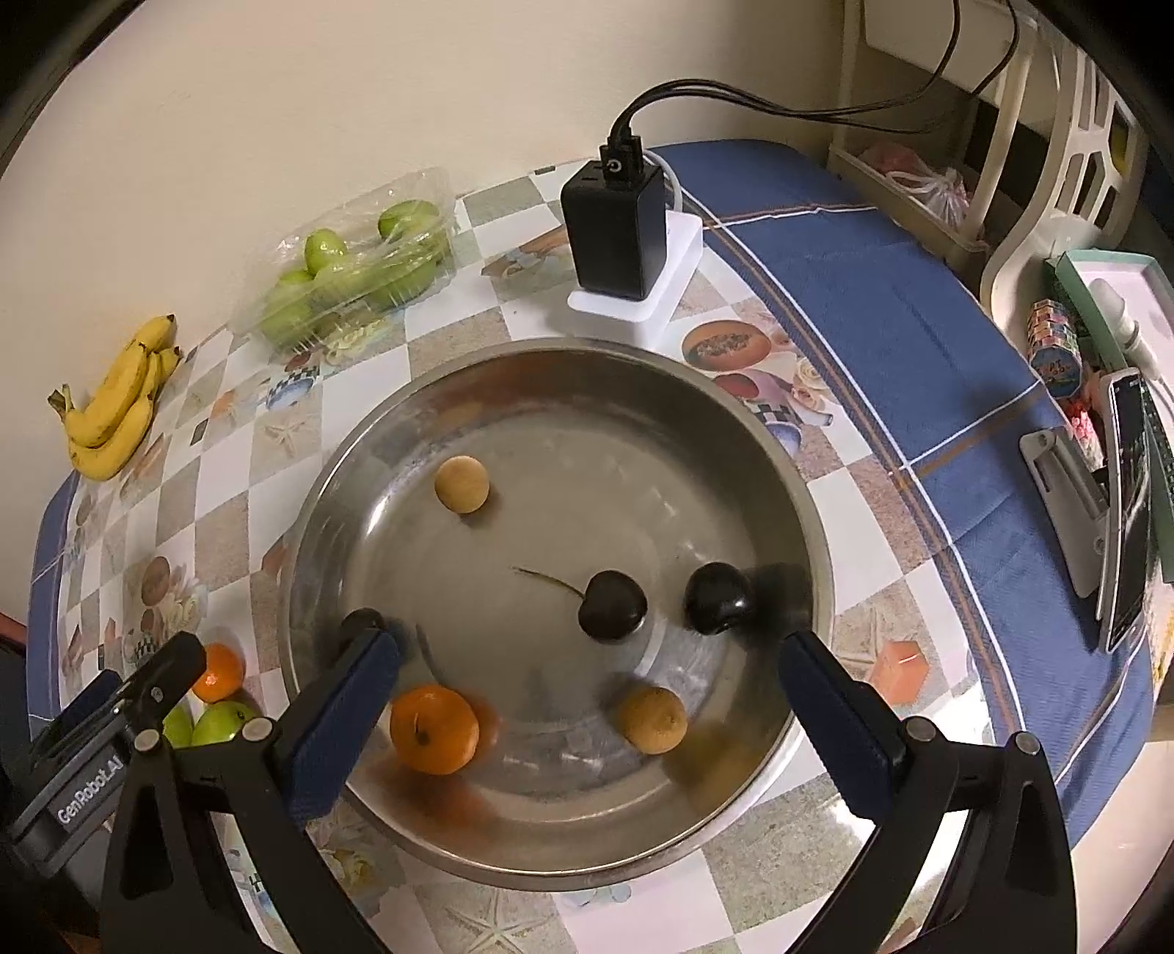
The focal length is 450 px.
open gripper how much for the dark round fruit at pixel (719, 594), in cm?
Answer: Best guess: 2.7cm.
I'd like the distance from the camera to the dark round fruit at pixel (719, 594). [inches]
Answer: Around 6.4in.
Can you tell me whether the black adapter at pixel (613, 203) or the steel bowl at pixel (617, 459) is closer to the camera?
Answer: That would be the black adapter.
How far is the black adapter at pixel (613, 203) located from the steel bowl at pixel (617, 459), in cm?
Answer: Straight line: 11.8cm.
